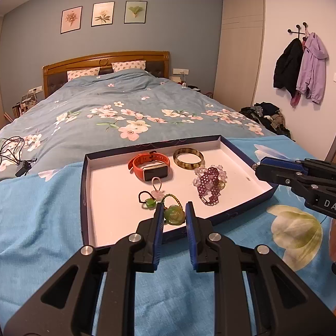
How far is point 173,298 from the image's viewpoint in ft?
0.41

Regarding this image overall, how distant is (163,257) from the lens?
0.16 m

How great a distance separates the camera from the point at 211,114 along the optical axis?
0.87 meters

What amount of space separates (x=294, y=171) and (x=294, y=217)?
0.15m

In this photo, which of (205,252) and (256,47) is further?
(256,47)

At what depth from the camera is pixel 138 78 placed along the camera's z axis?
1.57 metres

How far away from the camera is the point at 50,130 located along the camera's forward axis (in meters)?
0.59

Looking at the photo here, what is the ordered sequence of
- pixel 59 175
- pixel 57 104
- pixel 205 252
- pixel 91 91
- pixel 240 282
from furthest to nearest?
pixel 91 91 → pixel 57 104 → pixel 59 175 → pixel 205 252 → pixel 240 282

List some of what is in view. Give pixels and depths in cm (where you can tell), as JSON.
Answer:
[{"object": "green jade pendant", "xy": [174, 216], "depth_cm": 12.1}, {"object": "pink charm", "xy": [157, 194], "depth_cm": 23.5}, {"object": "mottled bangle", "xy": [188, 158]}, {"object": "blue floral duvet", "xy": [120, 108], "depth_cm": 76.4}, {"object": "orange smartwatch", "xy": [150, 165]}, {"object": "light blue flowered towel", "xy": [30, 232]}]

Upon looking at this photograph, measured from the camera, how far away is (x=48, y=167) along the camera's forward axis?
0.37m

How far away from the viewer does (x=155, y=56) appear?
1.80 metres

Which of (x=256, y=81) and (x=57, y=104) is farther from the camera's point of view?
(x=256, y=81)

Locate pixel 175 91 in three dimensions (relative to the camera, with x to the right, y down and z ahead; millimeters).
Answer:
(59, -677, 1294)

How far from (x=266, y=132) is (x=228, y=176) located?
0.63 m

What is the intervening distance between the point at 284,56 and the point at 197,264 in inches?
74.82

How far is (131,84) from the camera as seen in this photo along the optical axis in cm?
143.4

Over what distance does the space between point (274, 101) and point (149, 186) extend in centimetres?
188.8

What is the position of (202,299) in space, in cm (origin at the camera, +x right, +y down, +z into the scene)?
(3.4, 13.8, 12.2)
